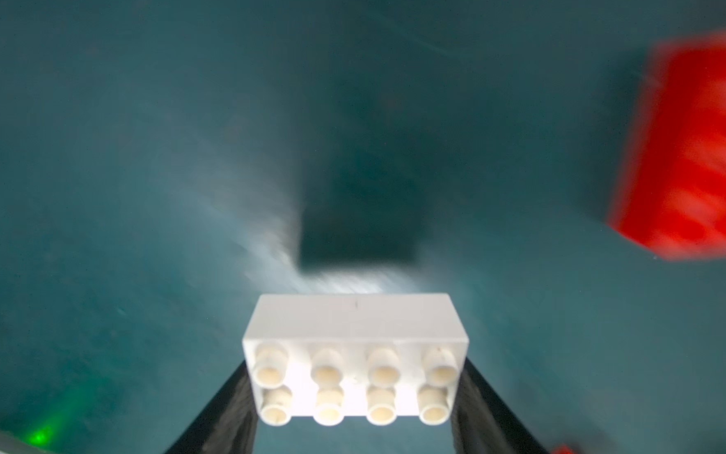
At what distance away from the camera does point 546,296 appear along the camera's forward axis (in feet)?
0.426

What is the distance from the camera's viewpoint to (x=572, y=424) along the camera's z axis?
162 mm

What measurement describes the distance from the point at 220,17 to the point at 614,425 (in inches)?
10.38

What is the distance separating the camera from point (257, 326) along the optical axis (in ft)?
0.263

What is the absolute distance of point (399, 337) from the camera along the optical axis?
0.259 feet

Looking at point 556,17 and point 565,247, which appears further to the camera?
point 565,247

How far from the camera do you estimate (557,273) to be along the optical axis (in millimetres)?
125

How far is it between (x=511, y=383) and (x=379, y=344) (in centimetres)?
11.2

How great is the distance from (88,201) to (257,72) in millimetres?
87

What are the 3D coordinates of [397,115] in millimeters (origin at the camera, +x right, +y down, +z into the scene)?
(12, -38, 100)

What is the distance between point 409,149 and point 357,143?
0.020 m

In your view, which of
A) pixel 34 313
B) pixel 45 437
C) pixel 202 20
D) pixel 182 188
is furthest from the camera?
pixel 45 437

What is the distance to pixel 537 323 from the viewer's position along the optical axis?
0.445ft

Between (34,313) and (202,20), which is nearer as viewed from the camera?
(202,20)

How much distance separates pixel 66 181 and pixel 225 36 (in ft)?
0.282

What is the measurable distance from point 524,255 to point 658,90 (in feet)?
0.226

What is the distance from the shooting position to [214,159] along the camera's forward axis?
0.340 feet

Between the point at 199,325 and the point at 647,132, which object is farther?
the point at 199,325

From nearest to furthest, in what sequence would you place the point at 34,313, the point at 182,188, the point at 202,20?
1. the point at 202,20
2. the point at 182,188
3. the point at 34,313

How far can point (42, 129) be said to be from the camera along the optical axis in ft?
0.320

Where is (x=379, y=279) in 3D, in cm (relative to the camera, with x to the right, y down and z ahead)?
(0.7, 2.2, 12.5)

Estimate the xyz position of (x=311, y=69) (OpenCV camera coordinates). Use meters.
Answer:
(-0.018, -0.051, 0.094)

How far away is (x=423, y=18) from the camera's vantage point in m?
0.089
